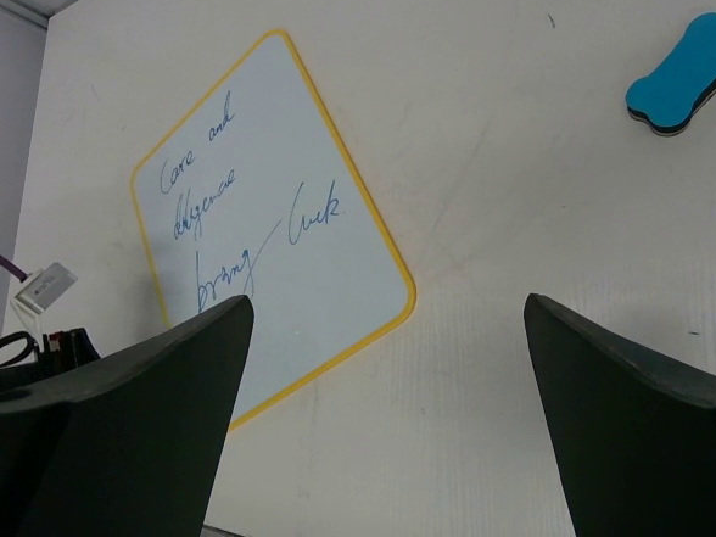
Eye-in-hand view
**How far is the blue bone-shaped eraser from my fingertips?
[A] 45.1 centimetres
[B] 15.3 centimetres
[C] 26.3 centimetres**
[C]

